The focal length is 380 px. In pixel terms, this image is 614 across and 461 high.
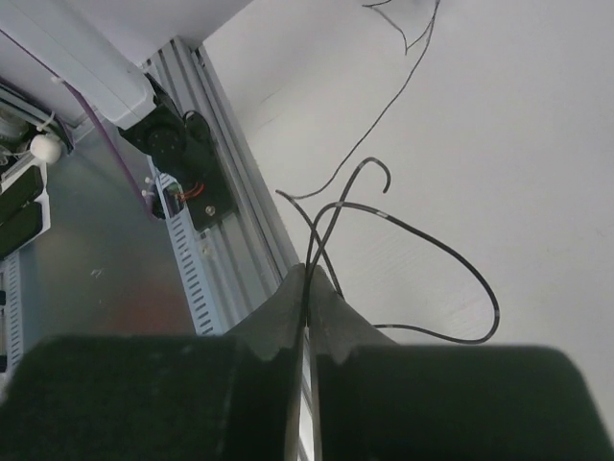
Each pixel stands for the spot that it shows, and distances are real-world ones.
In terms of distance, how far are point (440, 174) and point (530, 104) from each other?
115 millimetres

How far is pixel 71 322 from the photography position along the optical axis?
0.58m

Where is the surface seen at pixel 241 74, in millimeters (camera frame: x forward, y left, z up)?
(594, 106, 257)

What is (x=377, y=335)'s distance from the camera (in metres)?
0.08

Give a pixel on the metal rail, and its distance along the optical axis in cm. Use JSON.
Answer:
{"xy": [206, 250], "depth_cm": 51.4}

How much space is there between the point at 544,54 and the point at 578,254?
222 millimetres

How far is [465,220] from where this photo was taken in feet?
1.26

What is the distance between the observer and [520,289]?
0.34 m

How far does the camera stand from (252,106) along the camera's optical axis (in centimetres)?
56.1

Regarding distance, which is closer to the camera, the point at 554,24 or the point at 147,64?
the point at 554,24

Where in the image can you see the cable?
(384,213)

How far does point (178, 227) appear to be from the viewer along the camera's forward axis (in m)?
0.55

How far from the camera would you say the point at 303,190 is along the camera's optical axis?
47.7cm

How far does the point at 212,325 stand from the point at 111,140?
0.43 m

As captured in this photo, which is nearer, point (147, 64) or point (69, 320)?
point (69, 320)

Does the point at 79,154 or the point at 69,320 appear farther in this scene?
the point at 79,154

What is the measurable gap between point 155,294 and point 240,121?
0.923 feet

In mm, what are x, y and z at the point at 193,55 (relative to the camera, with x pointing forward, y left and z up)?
(676, 209, 328)

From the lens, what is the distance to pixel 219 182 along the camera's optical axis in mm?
531
